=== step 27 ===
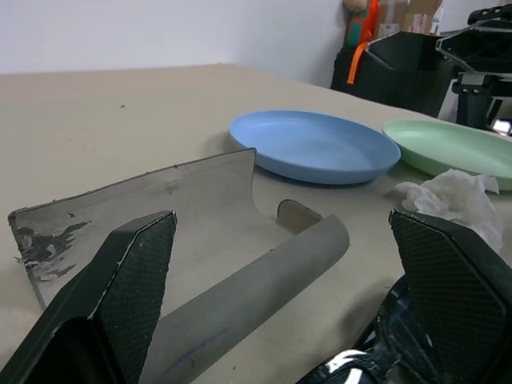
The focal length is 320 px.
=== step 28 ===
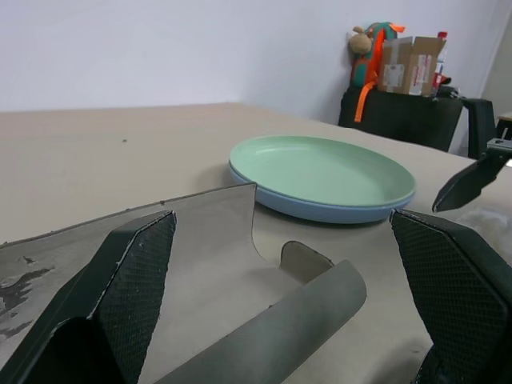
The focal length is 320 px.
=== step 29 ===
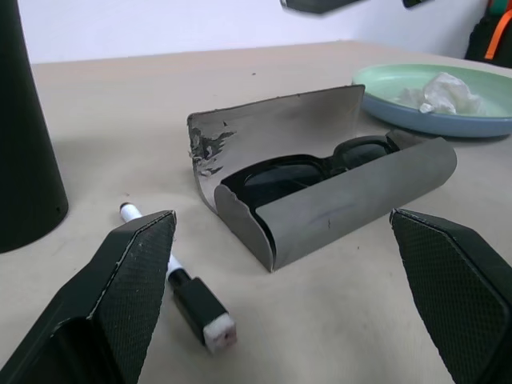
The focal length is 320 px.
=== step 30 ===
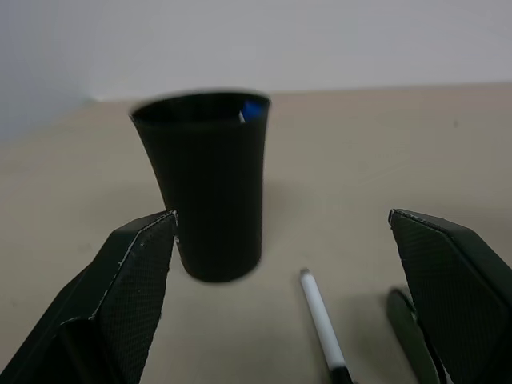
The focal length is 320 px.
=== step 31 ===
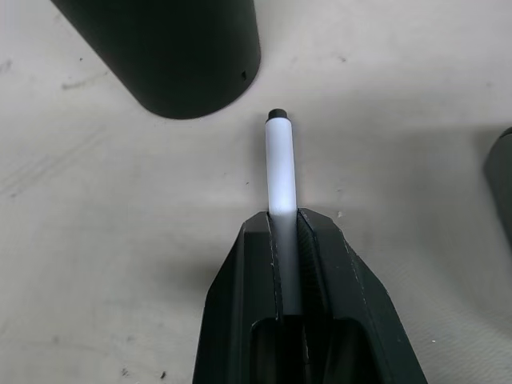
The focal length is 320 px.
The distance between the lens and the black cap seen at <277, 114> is 112 mm.
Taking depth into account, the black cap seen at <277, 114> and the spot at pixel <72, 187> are 94 mm apart.
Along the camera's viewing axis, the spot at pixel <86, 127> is 149 mm out.
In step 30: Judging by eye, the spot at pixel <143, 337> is 73 mm from the camera.
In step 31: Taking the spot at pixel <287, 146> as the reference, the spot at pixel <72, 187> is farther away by 29 mm.
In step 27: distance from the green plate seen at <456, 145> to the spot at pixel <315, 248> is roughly 407 mm
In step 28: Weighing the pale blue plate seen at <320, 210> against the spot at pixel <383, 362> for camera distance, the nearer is the spot at pixel <383, 362>.
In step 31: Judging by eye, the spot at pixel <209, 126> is 138 mm from the camera.
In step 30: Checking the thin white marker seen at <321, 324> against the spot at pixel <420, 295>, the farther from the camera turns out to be the thin white marker seen at <321, 324>.
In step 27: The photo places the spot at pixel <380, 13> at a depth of 1096 mm.
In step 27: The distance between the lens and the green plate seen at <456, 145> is 472 mm.
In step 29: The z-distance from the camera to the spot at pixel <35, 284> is 156 mm.
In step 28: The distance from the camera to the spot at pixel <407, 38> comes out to 1003 mm.
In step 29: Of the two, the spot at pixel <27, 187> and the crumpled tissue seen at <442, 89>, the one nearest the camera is the spot at pixel <27, 187>.
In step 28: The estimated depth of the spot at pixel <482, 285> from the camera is 62 mm.
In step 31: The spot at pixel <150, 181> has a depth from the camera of 130 mm.
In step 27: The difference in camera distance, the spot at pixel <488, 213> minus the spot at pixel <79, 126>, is -147 mm.
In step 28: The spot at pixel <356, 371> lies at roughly 148 mm from the camera.
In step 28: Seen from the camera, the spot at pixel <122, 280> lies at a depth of 66 mm.
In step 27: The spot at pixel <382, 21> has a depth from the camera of 1097 mm.
